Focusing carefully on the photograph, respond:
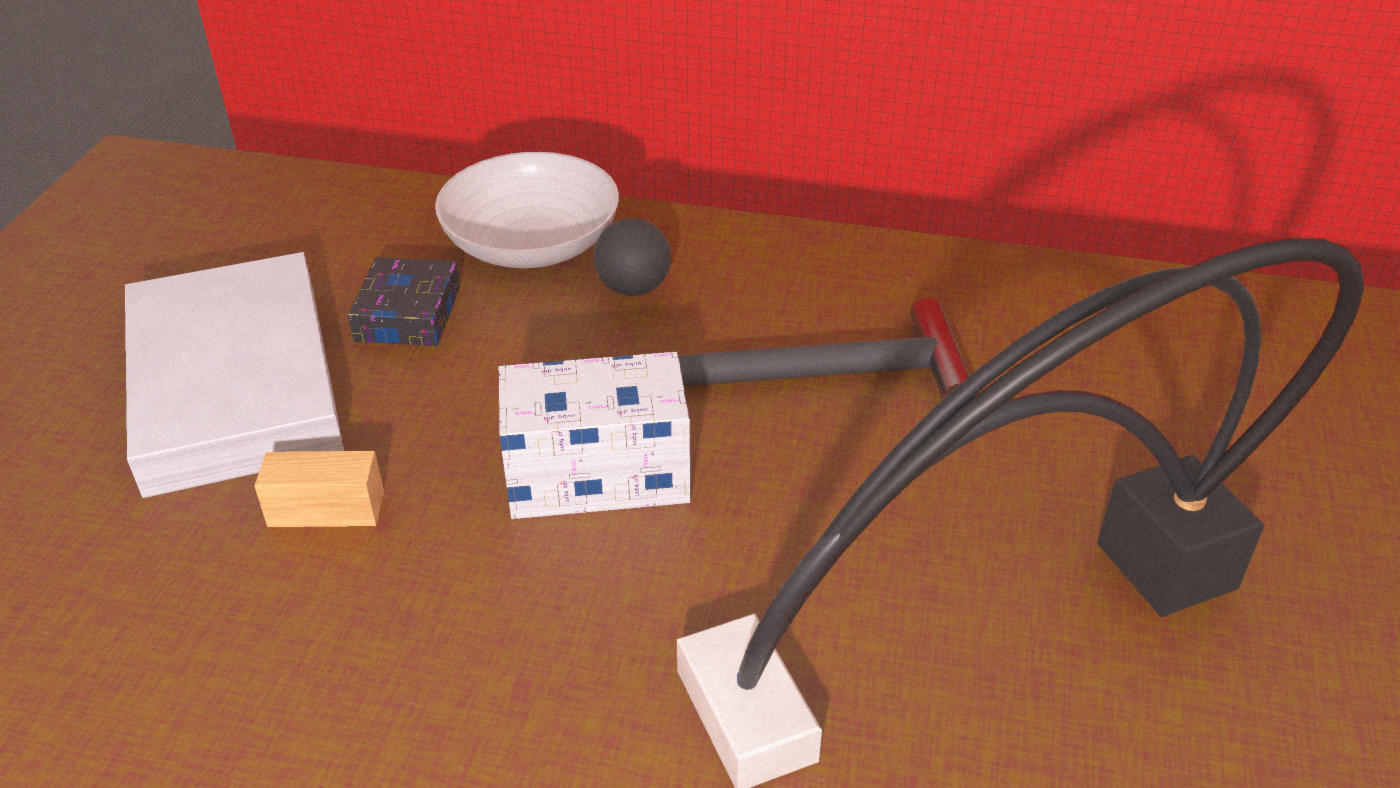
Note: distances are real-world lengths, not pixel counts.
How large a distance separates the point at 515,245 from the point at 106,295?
357 millimetres

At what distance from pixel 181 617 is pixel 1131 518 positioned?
637 millimetres

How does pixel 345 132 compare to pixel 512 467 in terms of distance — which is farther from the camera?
pixel 345 132

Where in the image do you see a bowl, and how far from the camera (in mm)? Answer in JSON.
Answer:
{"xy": [527, 208], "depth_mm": 1244}

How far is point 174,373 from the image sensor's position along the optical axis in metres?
1.01

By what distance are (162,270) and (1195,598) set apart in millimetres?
899

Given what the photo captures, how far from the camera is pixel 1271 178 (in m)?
1.36

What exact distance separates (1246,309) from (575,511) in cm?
46.7

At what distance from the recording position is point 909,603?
889 mm

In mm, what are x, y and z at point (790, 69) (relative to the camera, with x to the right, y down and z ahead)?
(96, -343, 1395)

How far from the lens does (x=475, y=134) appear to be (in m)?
1.54

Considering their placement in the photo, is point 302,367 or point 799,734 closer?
point 799,734

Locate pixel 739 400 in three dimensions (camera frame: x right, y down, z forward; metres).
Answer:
(0.031, 0.005, 1.045)

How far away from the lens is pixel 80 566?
0.92 metres

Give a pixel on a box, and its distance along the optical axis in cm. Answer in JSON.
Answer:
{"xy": [404, 301], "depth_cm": 109.5}

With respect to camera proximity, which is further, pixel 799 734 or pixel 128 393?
pixel 128 393

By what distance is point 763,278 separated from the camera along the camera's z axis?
45.98 inches

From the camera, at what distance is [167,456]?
948 mm

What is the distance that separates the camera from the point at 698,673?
0.80m
